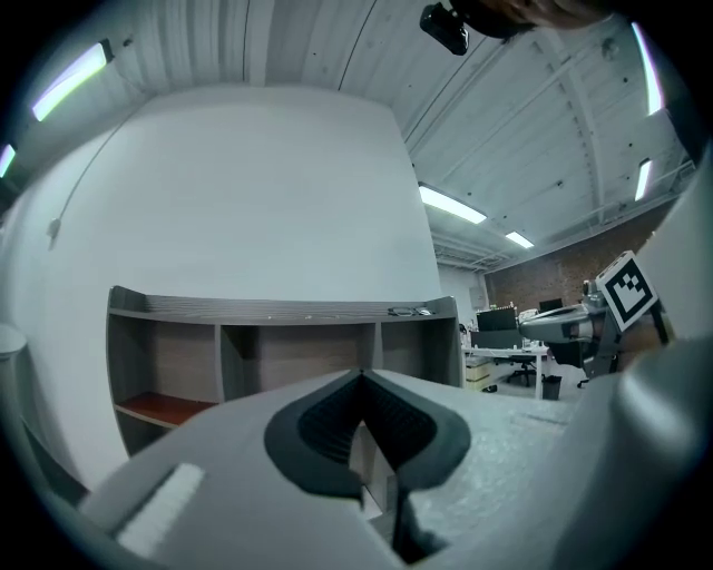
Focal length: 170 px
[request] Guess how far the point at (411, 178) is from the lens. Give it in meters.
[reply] Maybe 0.708 meters.
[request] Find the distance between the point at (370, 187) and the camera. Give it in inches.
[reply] 23.3 inches.
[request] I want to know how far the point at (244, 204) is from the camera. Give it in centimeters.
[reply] I'd say 41.4 centimeters.
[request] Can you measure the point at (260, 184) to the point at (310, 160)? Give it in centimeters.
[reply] About 21.4 centimeters.
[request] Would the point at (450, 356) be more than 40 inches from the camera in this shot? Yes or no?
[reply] no
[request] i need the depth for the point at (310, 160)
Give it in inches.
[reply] I'd say 20.8 inches.
